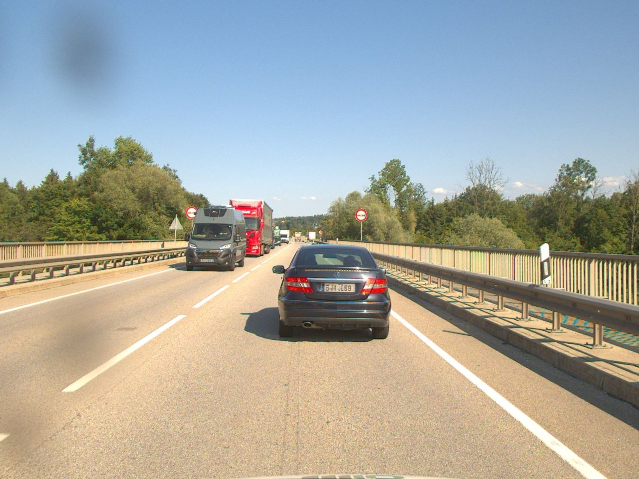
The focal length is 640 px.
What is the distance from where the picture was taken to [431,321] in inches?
468

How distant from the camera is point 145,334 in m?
10.0

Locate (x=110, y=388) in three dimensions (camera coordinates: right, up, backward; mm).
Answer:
(-2084, -1418, -6435)

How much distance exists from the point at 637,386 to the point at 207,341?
5.70 metres

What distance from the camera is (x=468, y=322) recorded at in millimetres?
11812

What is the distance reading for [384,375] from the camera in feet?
23.6

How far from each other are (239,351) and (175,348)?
0.88 metres

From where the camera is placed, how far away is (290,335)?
9055 millimetres

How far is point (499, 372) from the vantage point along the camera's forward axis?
7543 millimetres

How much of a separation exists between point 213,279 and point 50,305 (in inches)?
357

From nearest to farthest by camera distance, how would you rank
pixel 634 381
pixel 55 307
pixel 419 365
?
1. pixel 634 381
2. pixel 419 365
3. pixel 55 307

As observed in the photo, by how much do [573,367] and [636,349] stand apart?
37.8 inches

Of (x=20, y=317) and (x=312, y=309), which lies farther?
(x=20, y=317)

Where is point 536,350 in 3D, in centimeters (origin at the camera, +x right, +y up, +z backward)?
(291, -142, -867)

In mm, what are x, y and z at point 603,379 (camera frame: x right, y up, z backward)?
(2979, -1394, -6770)

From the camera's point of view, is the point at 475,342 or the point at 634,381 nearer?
the point at 634,381

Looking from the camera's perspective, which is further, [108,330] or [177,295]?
[177,295]

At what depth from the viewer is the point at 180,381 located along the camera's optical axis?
6.77m

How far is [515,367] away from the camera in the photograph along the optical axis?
25.1 ft

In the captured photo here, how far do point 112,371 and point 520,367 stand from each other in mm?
4791

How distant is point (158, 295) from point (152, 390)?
1016 centimetres

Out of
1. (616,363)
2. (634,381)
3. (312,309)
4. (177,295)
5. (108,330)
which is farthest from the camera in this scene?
(177,295)

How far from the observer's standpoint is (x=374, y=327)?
8.63 metres
